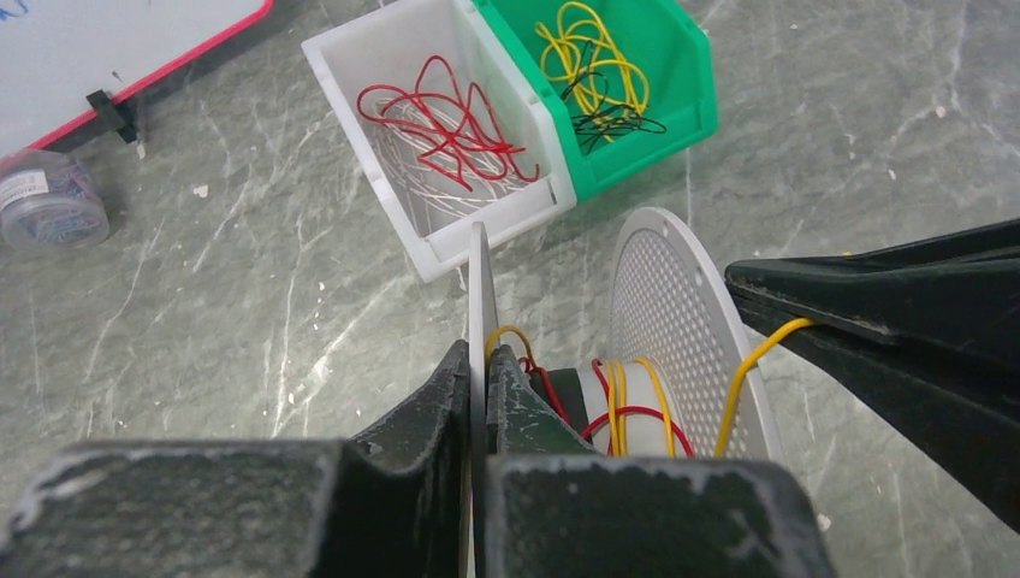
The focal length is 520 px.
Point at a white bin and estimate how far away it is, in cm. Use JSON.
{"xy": [373, 51], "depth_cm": 37.7}
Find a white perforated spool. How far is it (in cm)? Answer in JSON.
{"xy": [674, 319], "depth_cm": 17.1}
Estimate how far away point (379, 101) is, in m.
0.405
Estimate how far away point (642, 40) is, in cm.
39.3
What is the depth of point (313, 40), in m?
0.356
